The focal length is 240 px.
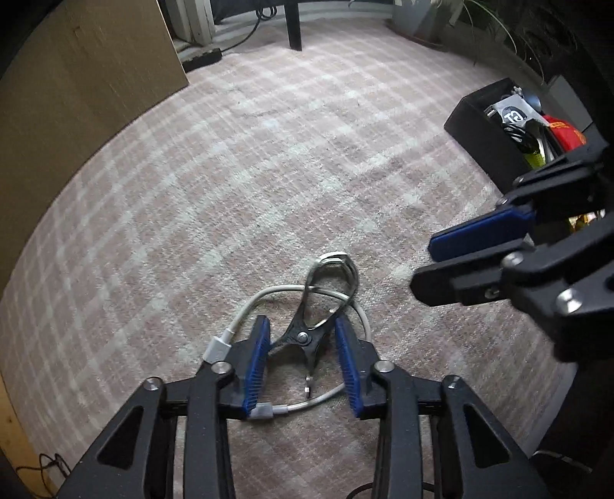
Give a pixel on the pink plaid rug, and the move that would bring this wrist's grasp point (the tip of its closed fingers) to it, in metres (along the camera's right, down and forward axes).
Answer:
(269, 173), offset (-0.024, -0.093, 0.024)

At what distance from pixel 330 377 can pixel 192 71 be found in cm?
33.9

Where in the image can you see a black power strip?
(201, 59)

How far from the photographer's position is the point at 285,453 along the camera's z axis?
0.105m

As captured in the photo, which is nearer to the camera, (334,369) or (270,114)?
(334,369)

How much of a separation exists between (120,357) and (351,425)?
0.159 meters

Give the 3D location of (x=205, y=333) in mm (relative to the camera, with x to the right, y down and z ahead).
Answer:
(-58, 44, 126)

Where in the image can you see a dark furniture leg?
(293, 27)

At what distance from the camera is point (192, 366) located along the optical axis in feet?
0.393

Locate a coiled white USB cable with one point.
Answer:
(246, 311)

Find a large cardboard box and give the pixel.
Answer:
(77,96)

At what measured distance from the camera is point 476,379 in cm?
11.7

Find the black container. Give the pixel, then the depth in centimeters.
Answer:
(480,127), 14.9 centimeters

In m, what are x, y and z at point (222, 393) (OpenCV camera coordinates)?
(-0.029, 0.047, 0.069)

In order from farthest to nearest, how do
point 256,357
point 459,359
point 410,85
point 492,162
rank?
point 410,85 → point 492,162 → point 459,359 → point 256,357

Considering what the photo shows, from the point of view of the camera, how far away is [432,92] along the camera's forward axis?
193 millimetres

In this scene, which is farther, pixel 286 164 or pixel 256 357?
pixel 286 164

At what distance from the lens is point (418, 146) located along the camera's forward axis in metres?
0.166

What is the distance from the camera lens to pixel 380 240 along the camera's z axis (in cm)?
14.3

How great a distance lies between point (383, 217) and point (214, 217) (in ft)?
0.363

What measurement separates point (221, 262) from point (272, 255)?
3.2 cm

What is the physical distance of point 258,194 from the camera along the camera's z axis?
0.150m

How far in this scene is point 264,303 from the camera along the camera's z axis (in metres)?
0.132
